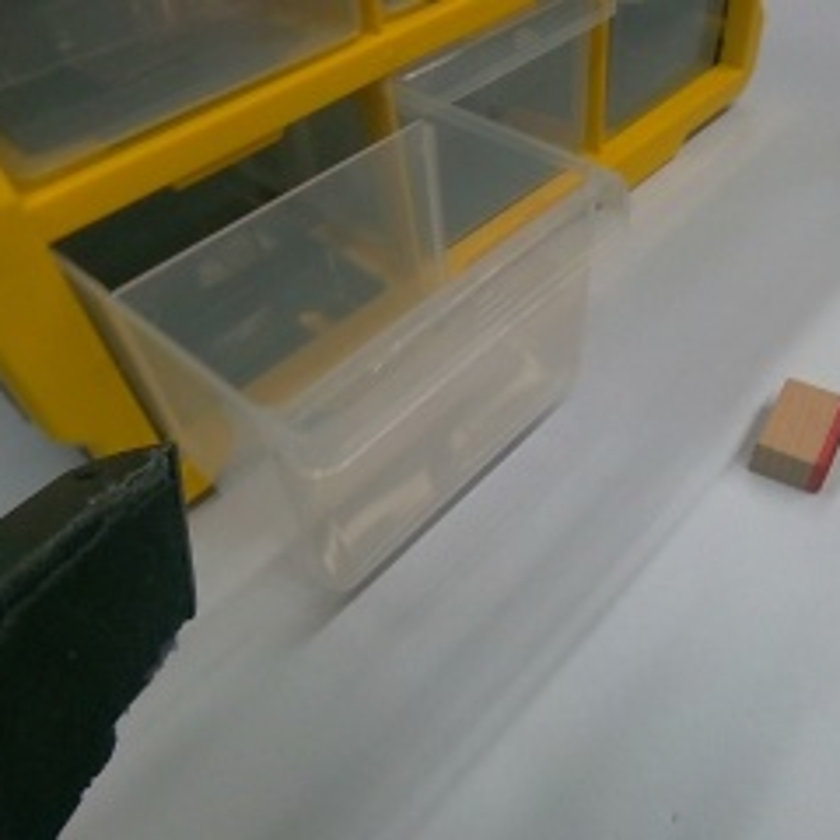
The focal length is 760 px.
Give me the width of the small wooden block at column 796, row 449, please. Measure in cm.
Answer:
2.3 cm
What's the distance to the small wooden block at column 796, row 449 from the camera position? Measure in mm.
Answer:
255 mm
